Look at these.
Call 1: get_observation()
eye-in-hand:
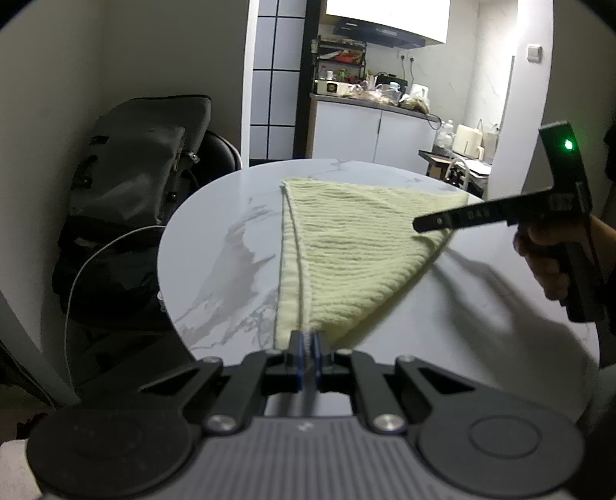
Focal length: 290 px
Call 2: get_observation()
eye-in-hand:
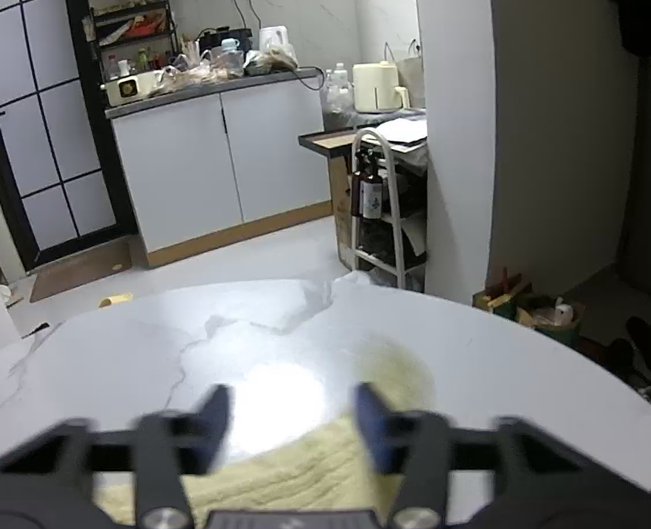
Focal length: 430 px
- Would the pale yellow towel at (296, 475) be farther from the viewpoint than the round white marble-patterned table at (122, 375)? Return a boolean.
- false
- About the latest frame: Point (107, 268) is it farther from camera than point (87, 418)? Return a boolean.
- true
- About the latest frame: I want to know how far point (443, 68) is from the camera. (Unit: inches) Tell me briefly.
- Roughly 38.6 in from the viewpoint.
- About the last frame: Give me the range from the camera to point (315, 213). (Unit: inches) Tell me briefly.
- About 85.5 in from the camera.
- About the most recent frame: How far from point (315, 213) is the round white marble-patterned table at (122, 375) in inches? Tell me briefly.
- Roughly 76.8 in in a straight line.
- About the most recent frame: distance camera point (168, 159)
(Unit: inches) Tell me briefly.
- 67.9 in, roughly.
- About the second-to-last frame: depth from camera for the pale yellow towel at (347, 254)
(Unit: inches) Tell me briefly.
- Roughly 9.7 in.
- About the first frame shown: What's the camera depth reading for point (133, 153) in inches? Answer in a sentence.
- The camera is 22.1 in from point (133, 153).
